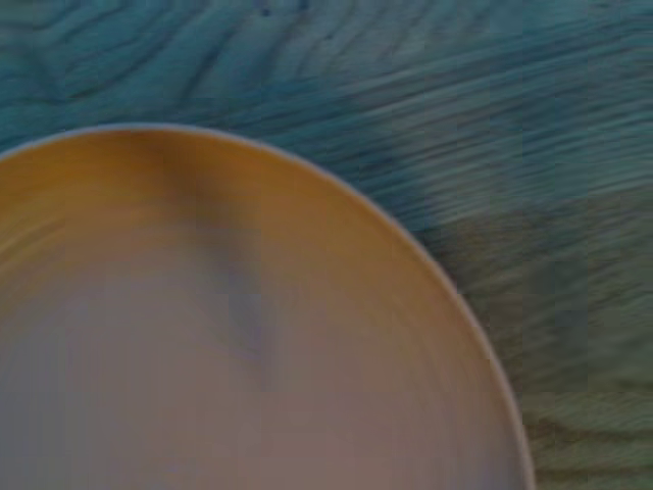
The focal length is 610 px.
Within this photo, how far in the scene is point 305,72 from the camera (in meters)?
0.180

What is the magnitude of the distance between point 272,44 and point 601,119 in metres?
0.097

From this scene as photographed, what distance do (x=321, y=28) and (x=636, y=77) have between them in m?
0.090

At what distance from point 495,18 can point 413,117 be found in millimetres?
36

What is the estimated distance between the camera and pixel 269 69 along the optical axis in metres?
0.181

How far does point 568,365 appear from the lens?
0.175m

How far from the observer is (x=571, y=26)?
0.174 m

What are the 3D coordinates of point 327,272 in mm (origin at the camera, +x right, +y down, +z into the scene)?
(-2, 7, 179)

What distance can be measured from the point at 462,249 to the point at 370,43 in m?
0.065

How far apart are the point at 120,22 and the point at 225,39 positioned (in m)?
0.033

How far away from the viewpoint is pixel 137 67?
0.185 meters

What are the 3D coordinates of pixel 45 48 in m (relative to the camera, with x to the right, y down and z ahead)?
(-0.088, -0.061, 0.187)

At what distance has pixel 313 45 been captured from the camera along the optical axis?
0.589ft

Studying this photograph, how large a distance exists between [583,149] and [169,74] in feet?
0.401

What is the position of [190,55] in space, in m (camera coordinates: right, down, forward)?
(-0.043, -0.057, 0.183)

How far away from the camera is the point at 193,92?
18.3cm

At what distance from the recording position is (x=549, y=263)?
175 mm

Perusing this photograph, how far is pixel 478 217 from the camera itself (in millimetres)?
176
